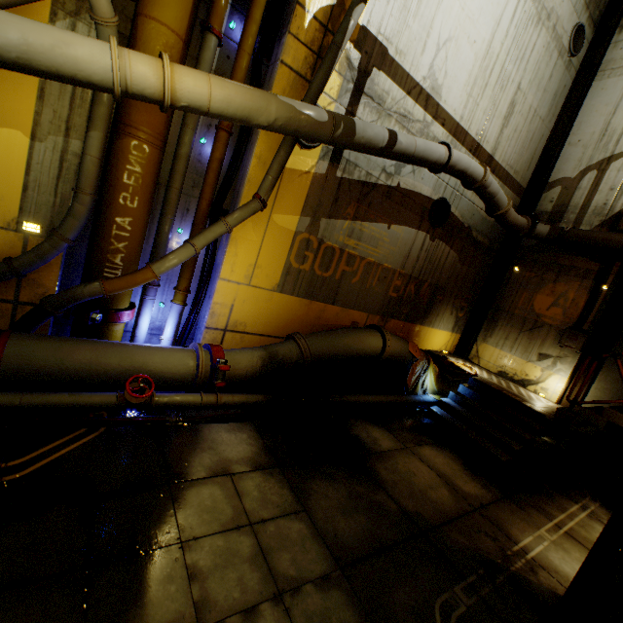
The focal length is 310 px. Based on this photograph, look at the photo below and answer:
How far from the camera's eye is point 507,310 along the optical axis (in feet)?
35.2

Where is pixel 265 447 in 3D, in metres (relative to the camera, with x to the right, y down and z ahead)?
(-0.72, 2.10, 4.83)

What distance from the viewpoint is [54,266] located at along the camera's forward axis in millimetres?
4793

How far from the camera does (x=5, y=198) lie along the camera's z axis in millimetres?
4281

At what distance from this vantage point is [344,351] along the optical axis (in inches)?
271

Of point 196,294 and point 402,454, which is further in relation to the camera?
point 196,294

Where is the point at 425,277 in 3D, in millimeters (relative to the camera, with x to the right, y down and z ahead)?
(3494, -1026, 9516)

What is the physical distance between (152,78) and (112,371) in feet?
12.7

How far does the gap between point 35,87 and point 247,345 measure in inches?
205

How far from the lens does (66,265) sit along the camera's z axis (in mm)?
5234

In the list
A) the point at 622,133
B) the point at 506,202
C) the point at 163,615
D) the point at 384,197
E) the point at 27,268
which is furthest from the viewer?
the point at 622,133

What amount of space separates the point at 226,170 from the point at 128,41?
217cm

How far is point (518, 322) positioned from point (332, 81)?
920 centimetres

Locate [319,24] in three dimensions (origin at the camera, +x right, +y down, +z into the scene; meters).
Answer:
(0.15, -5.18, 5.62)

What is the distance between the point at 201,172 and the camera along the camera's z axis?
5828 mm

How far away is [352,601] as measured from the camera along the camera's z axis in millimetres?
3043

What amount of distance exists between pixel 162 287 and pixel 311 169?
386 centimetres

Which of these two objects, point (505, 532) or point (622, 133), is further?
point (622, 133)

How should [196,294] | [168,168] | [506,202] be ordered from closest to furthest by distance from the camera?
[168,168] < [196,294] < [506,202]

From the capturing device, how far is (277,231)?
652 centimetres

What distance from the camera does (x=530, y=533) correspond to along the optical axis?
4.93 meters

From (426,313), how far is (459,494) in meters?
5.85
